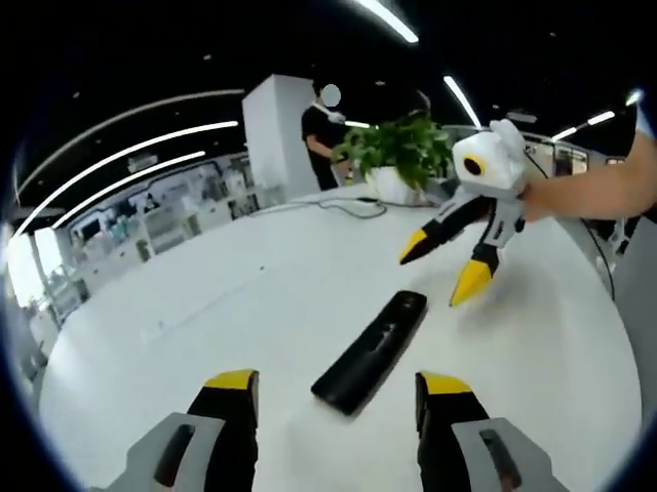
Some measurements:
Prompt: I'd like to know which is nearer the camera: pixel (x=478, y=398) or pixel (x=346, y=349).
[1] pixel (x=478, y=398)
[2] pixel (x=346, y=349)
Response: [1]

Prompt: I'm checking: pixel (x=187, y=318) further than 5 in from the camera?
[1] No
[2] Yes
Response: [2]

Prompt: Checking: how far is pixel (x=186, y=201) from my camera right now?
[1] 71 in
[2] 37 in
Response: [1]

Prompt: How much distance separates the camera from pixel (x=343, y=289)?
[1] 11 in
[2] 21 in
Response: [1]

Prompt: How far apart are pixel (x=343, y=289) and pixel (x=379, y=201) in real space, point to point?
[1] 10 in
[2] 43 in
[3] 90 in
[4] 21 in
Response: [4]

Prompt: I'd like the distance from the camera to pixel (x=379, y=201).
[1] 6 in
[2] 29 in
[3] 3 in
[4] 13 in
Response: [2]

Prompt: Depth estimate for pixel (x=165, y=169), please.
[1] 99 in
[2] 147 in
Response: [1]

